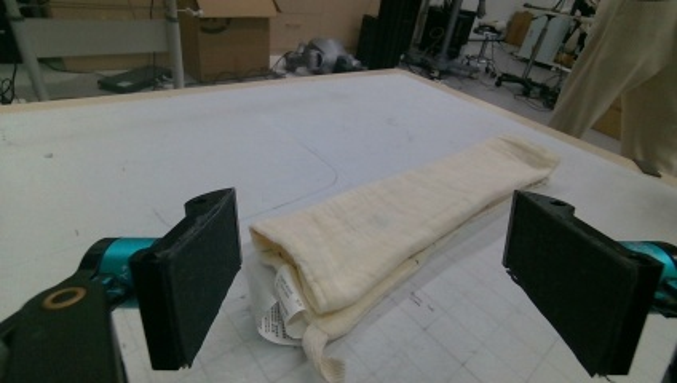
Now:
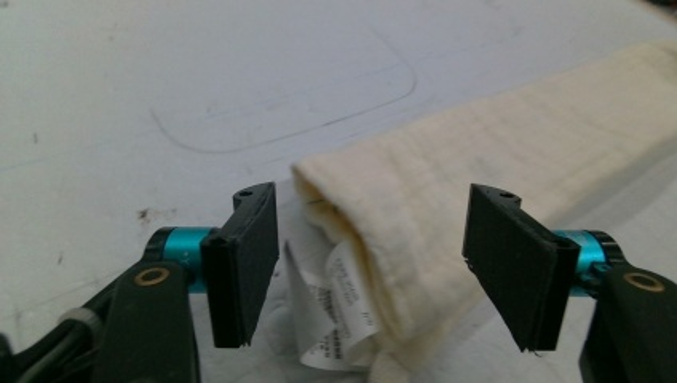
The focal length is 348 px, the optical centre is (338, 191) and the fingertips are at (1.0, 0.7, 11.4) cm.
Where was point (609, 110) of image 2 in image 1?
[467, 180]
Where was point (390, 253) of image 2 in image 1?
[310, 263]
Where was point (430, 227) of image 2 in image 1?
[341, 256]
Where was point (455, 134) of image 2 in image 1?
[358, 203]
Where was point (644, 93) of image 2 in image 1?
[493, 168]
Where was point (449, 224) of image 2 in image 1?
[354, 253]
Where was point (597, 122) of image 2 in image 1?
[458, 187]
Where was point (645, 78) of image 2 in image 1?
[495, 159]
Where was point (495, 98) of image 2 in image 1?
[386, 179]
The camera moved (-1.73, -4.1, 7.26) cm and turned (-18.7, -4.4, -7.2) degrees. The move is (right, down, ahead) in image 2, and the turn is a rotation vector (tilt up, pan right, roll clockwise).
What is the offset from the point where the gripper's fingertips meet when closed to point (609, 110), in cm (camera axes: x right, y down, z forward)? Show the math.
Same point in image 1: (467, 180)
Lens distortion: small
With the camera's turn undone = (467, 180) rotated by (18.7, 4.4, 7.2) degrees = (515, 79)
Shift in x = 515 − 609 = -94 px
Pixels from centre = 515 − 338 = 177 px
Depth = (focal length × move right − pixels from centre × move ahead) / shift = (348 × (-1.73) − 177 × 7.26) / (-94) = (-602.04 − 1285.02) / (-94) = -1887.06 / (-94) = 20.1 cm
Right of the camera = (x − centre x) × depth / focal length = (609 − 338) × 20.1 / 348 = 15.7 cm
Down from the camera = (y − centre y) × depth / focal length = (110 − 191) × 20.1 / 348 = -4.7 cm
Offset = (right, down, depth) − fingertips = (15.7, -4.7, 20.1) − (1.0, 0.7, 11.4) = (14.7, -5.4, 8.7) cm
Between the fingers? no
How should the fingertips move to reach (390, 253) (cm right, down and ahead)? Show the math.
Same point in image 1: (310, 263)
Lens distortion: small
With the camera's turn undone = (310, 263) rotated by (18.7, 4.4, 7.2) degrees = (336, 146)
Shift in y = 146 − 253 = -107 px
Pixels from centre = 146 − 191 = -45 px
Depth = (focal length × move down − pixels from centre × move ahead) / shift = (348 × (-4.1) − (-45) × 7.26) / (-107) = (-1426.8 − (-326.7)) / (-107) = -1100.1 / (-107) = 10.3 cm
Right of the camera = (x − centre x) × depth / focal length = (390 − 338) × 10.3 / 348 = 1.5 cm
Down from the camera = (y − centre y) × depth / focal length = (253 − 191) × 10.3 / 348 = 1.8 cm
Offset = (right, down, depth) − fingertips = (1.5, 1.8, 10.3) − (1.0, 0.7, 11.4) = (0.5, 1.1, -1.1) cm
Between the fingers? yes
